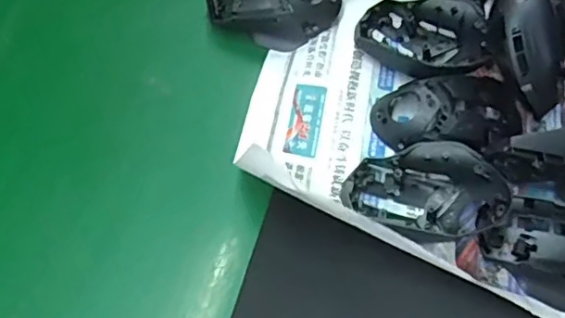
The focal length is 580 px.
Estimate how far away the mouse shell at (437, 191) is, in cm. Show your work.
Endpoints: (341, 191), (513, 191)
True span ≈ 12.7 cm
Span in the image = 513 − 341 = 172 px
Depth = focal length × true span / span in the image = 580 × 12.7 / 172 = 42.8 cm
